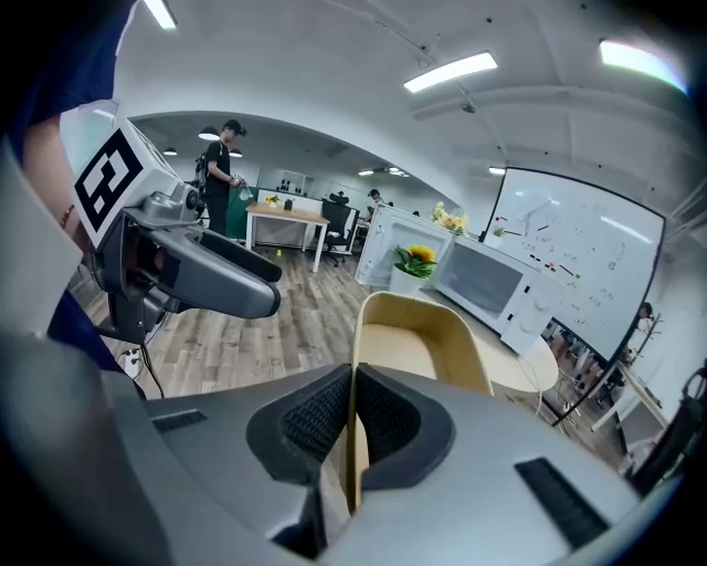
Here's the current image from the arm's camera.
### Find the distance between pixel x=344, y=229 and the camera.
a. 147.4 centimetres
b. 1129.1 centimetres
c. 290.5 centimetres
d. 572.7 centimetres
c

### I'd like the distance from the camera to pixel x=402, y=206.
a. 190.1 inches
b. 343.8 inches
a

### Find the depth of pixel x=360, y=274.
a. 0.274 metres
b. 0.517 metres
b

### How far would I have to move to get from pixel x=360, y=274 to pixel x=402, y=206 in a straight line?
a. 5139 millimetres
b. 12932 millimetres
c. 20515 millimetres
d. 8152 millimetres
a

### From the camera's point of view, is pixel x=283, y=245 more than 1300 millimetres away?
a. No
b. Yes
b

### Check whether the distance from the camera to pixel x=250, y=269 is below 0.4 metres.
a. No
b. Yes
b

